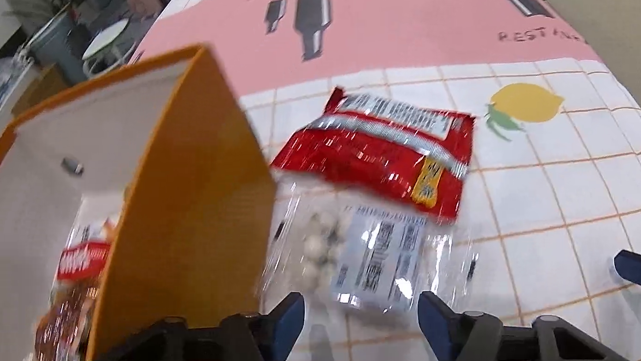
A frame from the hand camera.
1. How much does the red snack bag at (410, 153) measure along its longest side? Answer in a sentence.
My estimate is 4.2 inches.
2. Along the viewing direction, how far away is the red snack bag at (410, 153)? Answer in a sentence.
The camera is 7.9 inches from the red snack bag at (410, 153).
